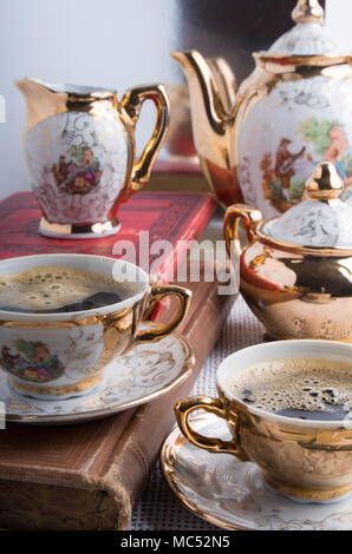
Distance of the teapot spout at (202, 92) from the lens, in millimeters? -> Approximately 754 millimetres
